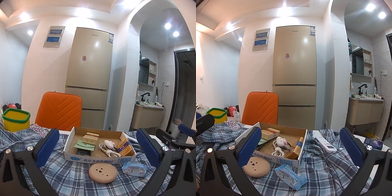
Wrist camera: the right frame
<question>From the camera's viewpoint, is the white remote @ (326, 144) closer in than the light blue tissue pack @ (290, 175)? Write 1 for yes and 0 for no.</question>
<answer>0</answer>
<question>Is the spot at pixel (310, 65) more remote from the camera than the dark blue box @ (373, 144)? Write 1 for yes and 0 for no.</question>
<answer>1</answer>
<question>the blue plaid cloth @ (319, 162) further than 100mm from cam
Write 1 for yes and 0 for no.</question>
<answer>1</answer>
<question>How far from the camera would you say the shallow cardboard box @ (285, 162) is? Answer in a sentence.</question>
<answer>Relative to the camera, the shallow cardboard box @ (285, 162) sits at a depth of 21.8cm.</answer>
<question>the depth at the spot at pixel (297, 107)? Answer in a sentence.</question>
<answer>From the lens, the spot at pixel (297, 107) is about 110.3cm away.</answer>
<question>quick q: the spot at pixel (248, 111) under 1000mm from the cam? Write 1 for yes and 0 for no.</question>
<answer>1</answer>
